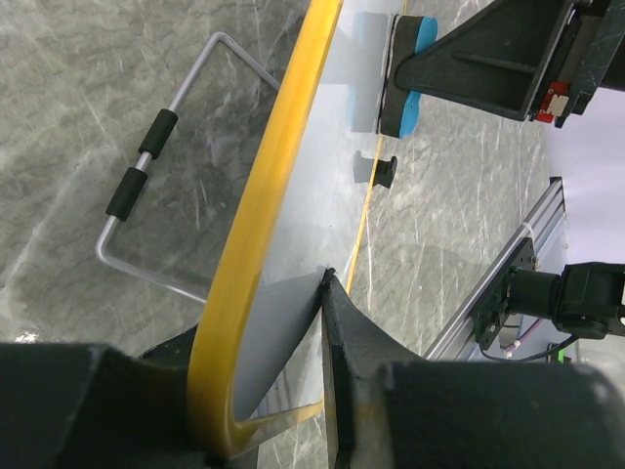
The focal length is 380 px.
Report the depth value at pixel column 622, row 194.
(1) 357 millimeters
(2) 647 millimeters
(2) 647 millimeters

Range to pixel column 174, row 136?
(1) 218 millimeters
(2) 306 millimeters
(1) 218 millimeters

From this vantage point, how far off is pixel column 581, row 205?
(1) 326 millimeters
(2) 152 millimeters
(3) 702 millimeters
(4) 70 millimeters
(3) 702 millimeters

